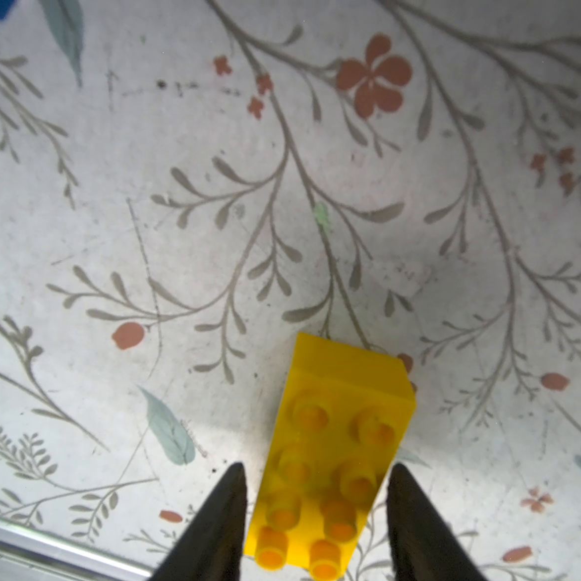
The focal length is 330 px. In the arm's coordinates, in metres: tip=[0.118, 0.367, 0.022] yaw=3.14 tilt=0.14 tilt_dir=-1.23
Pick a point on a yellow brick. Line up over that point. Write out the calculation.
Yellow brick: pixel (347, 407)
Where the gripper would land: (323, 481)
Gap right in the picture ≈ 0.006 m
Gap up in the picture ≈ 0.028 m
Picture right, in the arm's axes = (cos(yaw), sin(yaw)) = (cos(3.14), sin(3.14)) = (-1.000, 0.002)
Picture up, in the arm's axes = (-sin(yaw), cos(yaw)) = (-0.002, -1.000)
Move = gap right × picture right + gap up × picture up = 0.006 × (-1.000, 0.002) + 0.028 × (-0.002, -1.000) = (-0.006, -0.028) m
New position = tip + move = (0.118, 0.367) + (-0.006, -0.028) = (0.112, 0.339) m
Length of the move = √((-0.006)² + (-0.028)²) = 0.029 m
Lined up already (within 0.02 m)? 0.029 ≥ 0.02, so no
